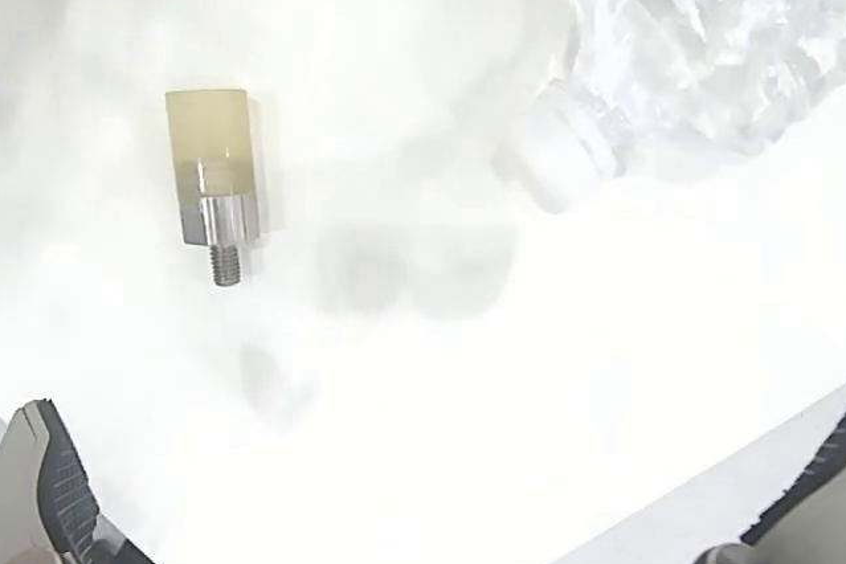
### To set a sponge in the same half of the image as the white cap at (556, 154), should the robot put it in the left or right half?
Right

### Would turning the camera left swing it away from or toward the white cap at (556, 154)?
Away from

